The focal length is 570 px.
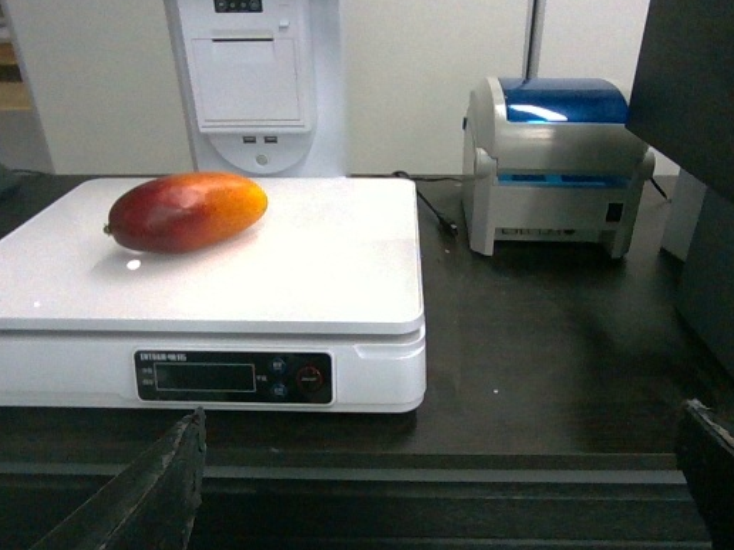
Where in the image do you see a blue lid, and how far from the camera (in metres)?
[555, 161], 0.584 metres

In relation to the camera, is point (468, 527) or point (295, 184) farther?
point (295, 184)

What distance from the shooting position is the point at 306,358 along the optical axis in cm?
37.5

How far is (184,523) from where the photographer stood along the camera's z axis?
0.09m

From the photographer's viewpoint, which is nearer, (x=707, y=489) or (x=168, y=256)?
(x=707, y=489)

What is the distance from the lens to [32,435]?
0.40 metres

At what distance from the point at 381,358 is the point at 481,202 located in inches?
11.69

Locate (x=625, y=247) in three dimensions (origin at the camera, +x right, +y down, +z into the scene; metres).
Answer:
(0.285, -0.030, 0.630)

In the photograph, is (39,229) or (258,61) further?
(258,61)

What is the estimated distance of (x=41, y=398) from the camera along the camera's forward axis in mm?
399

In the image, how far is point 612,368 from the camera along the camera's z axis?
461mm

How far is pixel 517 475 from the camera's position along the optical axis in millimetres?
387

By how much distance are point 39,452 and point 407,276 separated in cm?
28.2

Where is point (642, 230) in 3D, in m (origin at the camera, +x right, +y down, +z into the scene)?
(0.339, -0.054, 0.702)

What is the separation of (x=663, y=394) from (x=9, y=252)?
527mm

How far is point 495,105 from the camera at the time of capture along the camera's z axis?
23.38 inches

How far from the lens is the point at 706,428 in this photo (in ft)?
0.29

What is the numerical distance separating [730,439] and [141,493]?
3.44 inches
